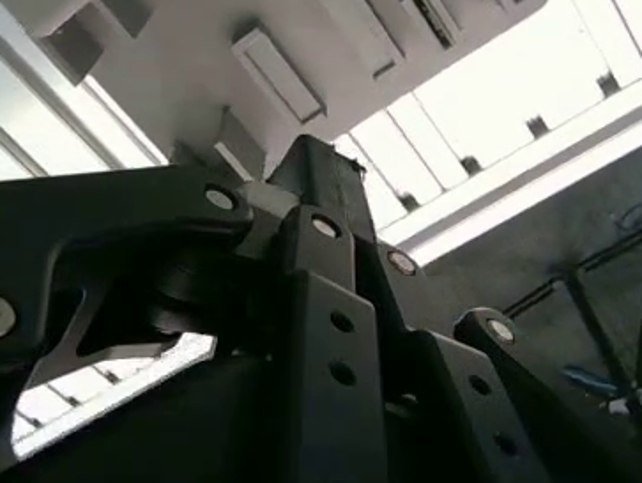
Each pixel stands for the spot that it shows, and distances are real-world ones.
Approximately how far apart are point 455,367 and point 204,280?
4.1 centimetres

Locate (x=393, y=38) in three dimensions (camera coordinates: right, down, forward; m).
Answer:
(0.035, -0.098, 0.338)

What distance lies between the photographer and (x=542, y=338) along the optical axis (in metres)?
1.524

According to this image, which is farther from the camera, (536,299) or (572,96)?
(536,299)

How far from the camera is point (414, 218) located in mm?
408

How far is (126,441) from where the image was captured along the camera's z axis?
7.2 centimetres

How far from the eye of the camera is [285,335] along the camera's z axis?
93 millimetres

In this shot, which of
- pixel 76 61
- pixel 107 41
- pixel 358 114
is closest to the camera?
pixel 76 61

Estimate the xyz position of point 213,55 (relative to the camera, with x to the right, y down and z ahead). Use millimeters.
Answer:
(-54, -93, 344)

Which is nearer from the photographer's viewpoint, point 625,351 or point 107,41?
point 107,41

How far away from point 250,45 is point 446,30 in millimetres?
91

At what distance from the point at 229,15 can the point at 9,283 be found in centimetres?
27.9

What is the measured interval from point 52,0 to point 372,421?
165mm

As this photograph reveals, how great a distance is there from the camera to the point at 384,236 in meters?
0.415

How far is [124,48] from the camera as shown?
340 mm

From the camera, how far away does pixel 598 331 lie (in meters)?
1.344

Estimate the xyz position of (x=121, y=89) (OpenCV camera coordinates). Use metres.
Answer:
(-0.103, -0.078, 0.353)

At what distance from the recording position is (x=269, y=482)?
7.1cm

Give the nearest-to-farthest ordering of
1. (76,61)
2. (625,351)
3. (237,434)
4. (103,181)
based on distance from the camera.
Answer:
(237,434), (103,181), (76,61), (625,351)

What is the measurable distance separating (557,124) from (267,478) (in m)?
0.344

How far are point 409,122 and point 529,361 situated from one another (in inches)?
10.58

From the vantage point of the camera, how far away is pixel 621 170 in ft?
4.375
